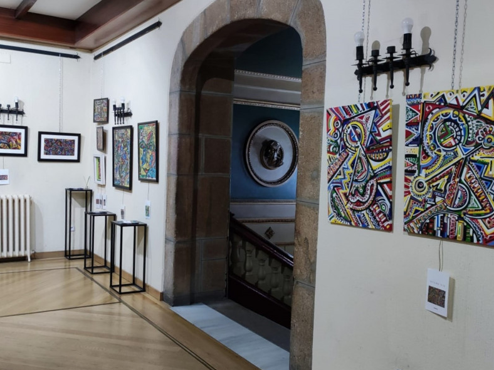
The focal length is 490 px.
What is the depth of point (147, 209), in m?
5.45
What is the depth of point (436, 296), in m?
2.33
